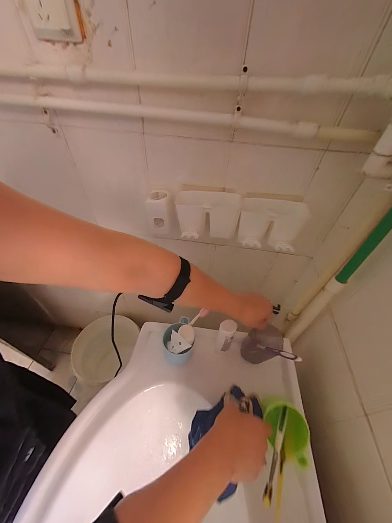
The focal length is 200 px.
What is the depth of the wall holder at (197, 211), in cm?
53.6
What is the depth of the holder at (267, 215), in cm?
52.7
